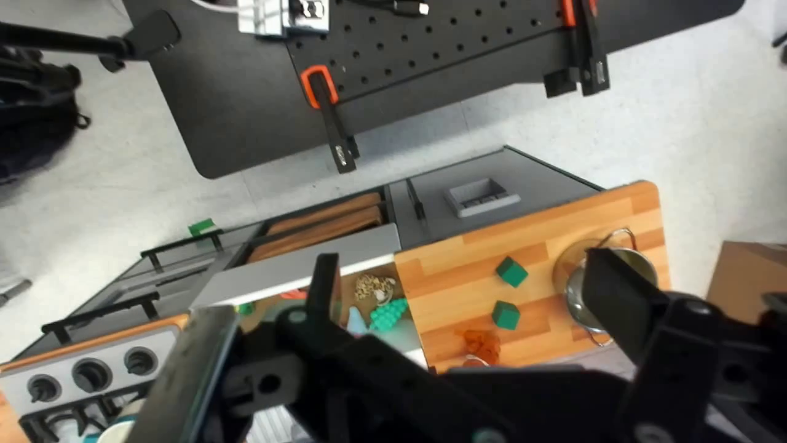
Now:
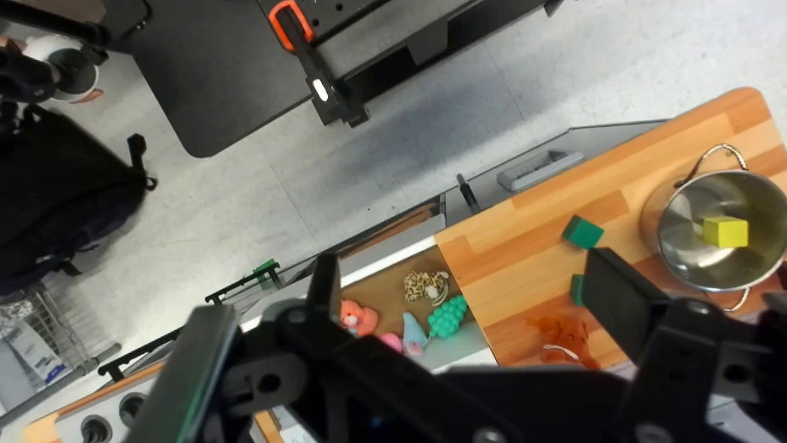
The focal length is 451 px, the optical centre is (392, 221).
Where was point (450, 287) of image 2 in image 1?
[394, 291]
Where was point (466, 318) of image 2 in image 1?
[403, 317]
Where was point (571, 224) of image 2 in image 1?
[504, 263]
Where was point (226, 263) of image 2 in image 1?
[160, 215]
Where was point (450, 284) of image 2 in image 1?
[395, 289]
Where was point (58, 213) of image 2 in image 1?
out of view
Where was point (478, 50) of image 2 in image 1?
hidden
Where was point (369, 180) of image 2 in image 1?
[319, 159]
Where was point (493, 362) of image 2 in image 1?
[422, 358]
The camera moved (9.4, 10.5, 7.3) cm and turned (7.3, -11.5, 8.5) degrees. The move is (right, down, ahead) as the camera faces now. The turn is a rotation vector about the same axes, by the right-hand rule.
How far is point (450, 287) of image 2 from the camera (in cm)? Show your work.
Same point in image 1: (394, 291)
Lens distortion: small
Corrected for the turn = (394, 291) rotated by (-7.3, 11.5, -8.5) degrees = (502, 346)
Parallax in y = 346 − 287 = 59 px
Pixels from centre = 346 − 221 = 125 px
Depth = (focal length × move down − pixels from centre × move ahead) / parallax = (451 × 10.5 − 125 × 7.3) / 59 = (4735.5 − 912.5) / 59 = 3823 / 59 = 64.8 cm
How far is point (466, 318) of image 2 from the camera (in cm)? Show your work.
Same point in image 1: (403, 317)
Lens distortion: small
Corrected for the turn = (403, 317) rotated by (-7.3, 11.5, -8.5) degrees = (517, 373)
Parallax in y = 373 − 318 = 55 px
Pixels from centre = 373 − 221 = 152 px
Depth = (focal length × move down − pixels from centre × move ahead) / parallax = (451 × 10.5 − 152 × 7.3) / 55 = (4735.5 − 1109.6) / 55 = 3625.9 / 55 = 65.9 cm
